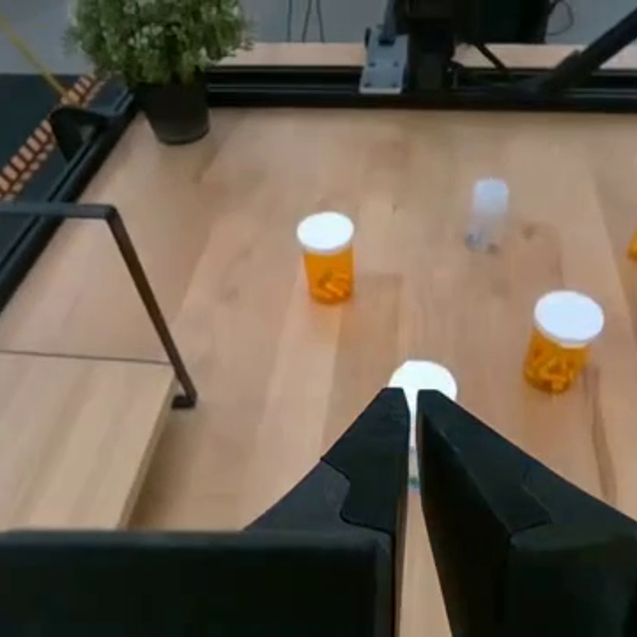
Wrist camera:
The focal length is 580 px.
1. Which way, right or left, would I slide the gripper in a photo edit to move it toward the white bottle @ x=489, y=191?
right
2. Which side of the white cap @ x=568, y=312 would you tap to send it away from the middle of the picture, right or left?
left
